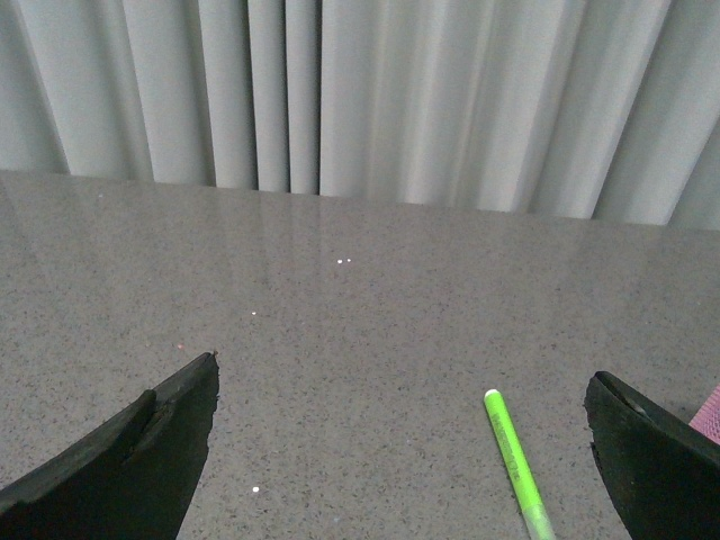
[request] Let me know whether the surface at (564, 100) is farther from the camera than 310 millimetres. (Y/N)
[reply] Y
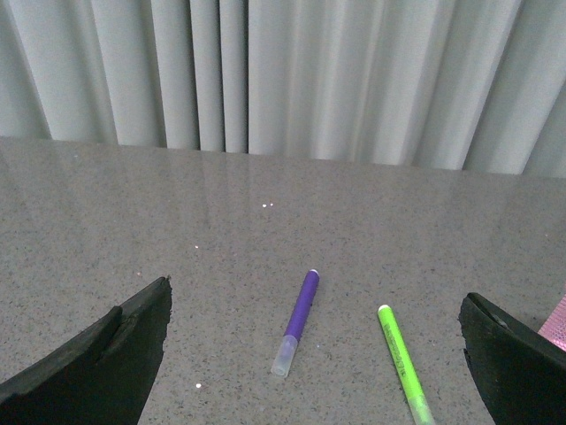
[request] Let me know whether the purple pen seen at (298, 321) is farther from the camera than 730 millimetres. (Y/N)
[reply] N
